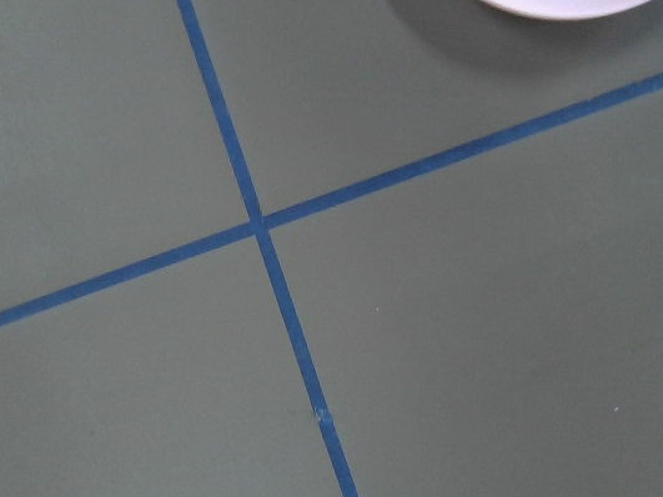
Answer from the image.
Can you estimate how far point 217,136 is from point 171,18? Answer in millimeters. 91
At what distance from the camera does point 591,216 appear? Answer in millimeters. 385
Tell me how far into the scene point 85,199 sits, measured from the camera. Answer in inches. 16.4
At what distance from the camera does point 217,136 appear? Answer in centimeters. 40.8
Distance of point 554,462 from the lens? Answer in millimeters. 386
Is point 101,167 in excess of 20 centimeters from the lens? yes
